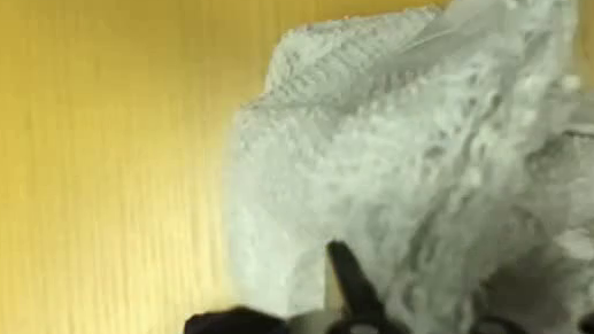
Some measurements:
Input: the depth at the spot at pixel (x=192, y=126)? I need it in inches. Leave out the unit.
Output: 15.6
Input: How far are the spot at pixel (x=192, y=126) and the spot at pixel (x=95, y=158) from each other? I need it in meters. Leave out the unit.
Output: 0.052
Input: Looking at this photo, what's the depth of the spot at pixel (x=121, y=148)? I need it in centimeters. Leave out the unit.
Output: 40.3
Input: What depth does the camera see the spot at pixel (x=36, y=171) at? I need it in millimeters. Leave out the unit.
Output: 412
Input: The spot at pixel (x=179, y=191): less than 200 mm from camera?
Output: No.
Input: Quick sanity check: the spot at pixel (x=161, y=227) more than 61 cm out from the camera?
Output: No.
